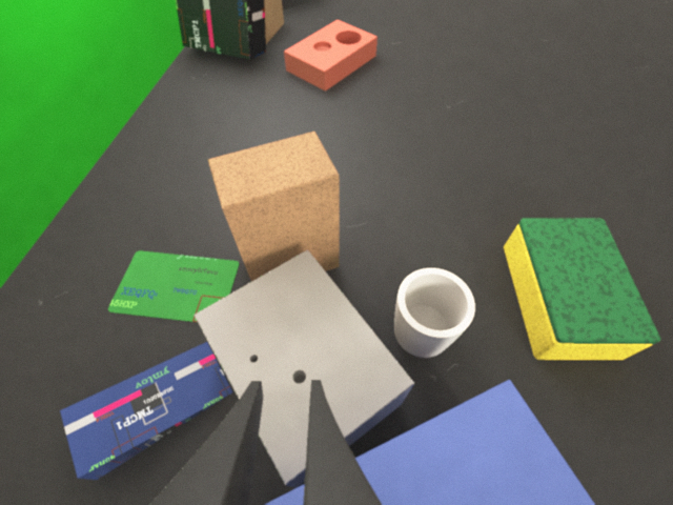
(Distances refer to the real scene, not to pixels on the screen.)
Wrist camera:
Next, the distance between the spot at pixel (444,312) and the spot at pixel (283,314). 116 mm
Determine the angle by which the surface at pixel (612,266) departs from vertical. 90°
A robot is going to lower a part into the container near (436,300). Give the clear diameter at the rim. 38 mm
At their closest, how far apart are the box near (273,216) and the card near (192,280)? 6 mm
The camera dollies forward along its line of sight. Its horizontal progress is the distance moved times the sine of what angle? 33°
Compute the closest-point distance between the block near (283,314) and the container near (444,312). 22 mm
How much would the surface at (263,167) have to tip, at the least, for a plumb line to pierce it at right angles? 0°
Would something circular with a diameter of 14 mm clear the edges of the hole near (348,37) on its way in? yes
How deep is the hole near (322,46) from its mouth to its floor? 6 mm
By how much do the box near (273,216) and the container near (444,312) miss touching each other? 56 mm
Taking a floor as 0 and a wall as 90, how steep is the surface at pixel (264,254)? 90°
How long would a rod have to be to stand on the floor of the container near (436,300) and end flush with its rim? 41 mm
